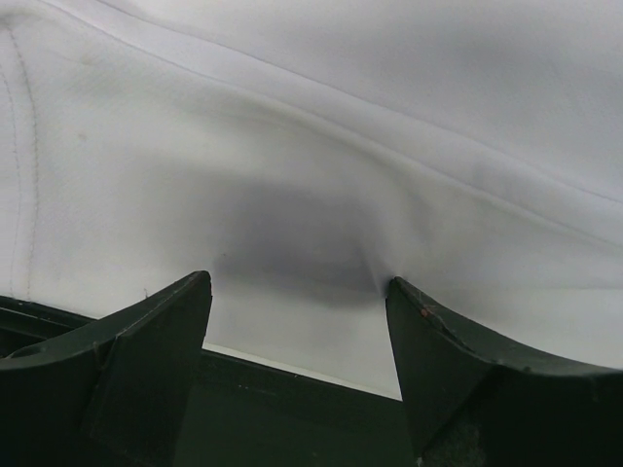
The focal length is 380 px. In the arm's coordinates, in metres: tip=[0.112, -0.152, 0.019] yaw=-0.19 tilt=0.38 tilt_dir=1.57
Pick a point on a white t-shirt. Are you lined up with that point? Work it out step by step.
White t-shirt: at (310, 151)
Spot straight below the gripper: (299, 267)
Gap right in the picture ≈ 0.005 m
Gap up in the picture ≈ 0.049 m
Picture right, in the arm's axes = (cos(yaw), sin(yaw)) = (cos(-0.19), sin(-0.19)) = (0.982, -0.189)
Picture up, in the arm's axes = (-sin(yaw), cos(yaw)) = (0.189, 0.982)
Move = gap right × picture right + gap up × picture up = 0.005 × (0.982, -0.189) + 0.049 × (0.189, 0.982) = (0.014, 0.047) m
Target = tip + move = (0.112, -0.152) + (0.014, 0.047) = (0.126, -0.105) m
Distance to move = √(0.014² + 0.047²) = 0.049 m
Lined up (within 0.02 m)? 0.049 ≥ 0.02, so no
